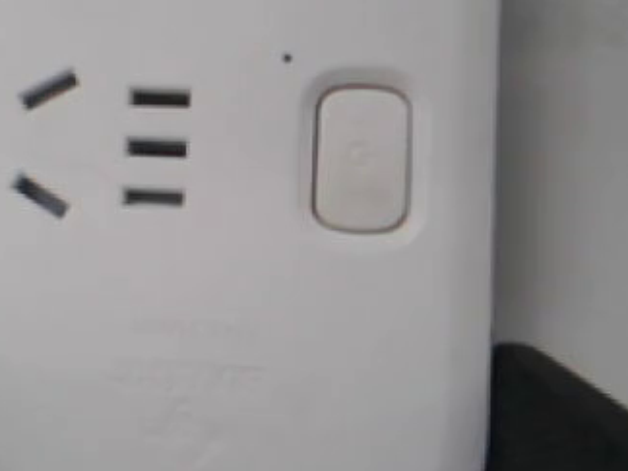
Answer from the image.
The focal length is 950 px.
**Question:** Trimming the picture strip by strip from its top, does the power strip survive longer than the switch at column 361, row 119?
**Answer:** yes

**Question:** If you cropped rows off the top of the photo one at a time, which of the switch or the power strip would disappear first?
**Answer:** the switch

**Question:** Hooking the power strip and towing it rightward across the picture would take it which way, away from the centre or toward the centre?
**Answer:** toward the centre

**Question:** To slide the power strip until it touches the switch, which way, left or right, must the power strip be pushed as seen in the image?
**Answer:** right

